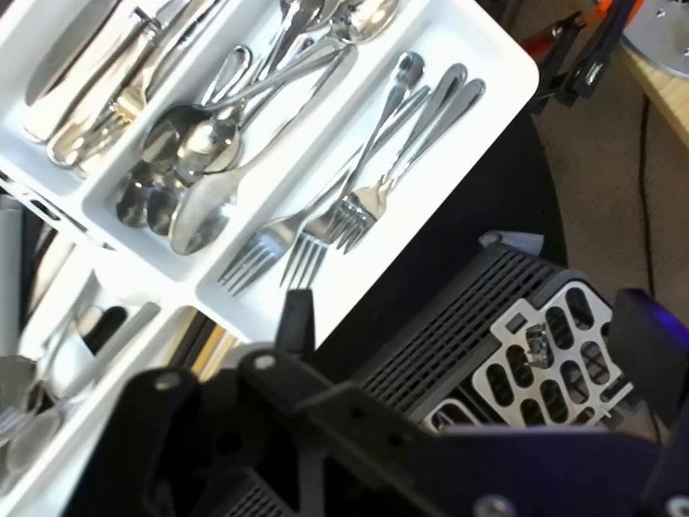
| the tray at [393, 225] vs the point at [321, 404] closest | the point at [321, 404] |
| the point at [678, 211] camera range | 1238mm |
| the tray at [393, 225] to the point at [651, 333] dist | 286mm |
